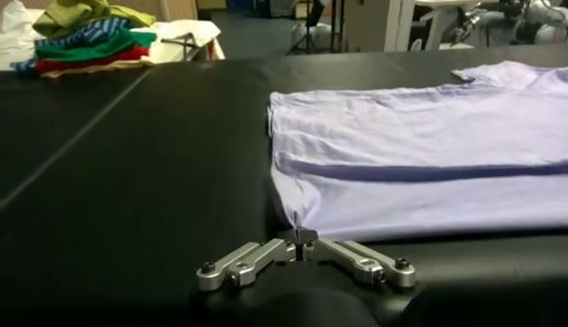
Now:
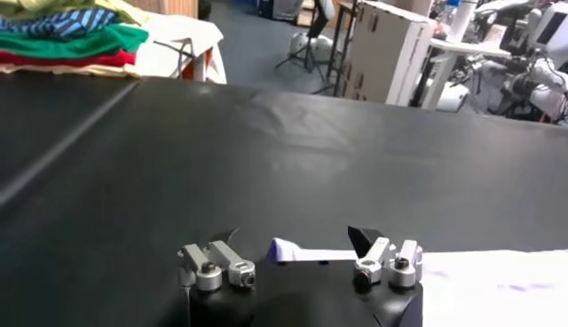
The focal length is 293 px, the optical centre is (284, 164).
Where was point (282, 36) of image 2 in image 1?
[282, 31]
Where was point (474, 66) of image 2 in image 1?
[472, 20]
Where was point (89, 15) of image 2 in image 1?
[108, 23]
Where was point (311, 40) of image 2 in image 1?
[309, 29]
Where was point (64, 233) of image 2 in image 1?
[119, 152]
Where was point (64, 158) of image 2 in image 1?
[109, 118]
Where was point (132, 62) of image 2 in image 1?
[147, 54]
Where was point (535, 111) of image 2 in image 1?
hidden
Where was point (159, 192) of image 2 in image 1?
[179, 126]
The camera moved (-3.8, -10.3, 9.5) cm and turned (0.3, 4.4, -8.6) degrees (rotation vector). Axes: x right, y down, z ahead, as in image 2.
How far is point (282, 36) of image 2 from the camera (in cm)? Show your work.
Match in image 1: (282, 31)
Lens distortion: small
With the camera's turn undone = (282, 31) rotated by (-0.3, -4.4, 8.6) degrees = (279, 32)
Disparity in y = 32 - 36 = -4 px, too small to triangulate
Estimated depth ≈ 461.2 cm
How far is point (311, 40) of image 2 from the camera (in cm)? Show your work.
Match in image 1: (309, 29)
Lens distortion: small
With the camera's turn undone = (309, 29) rotated by (-0.3, -4.4, 8.6) degrees = (306, 35)
Disparity in x = 306 - 311 = -5 px, too small to triangulate
Estimated depth ≈ 354.4 cm
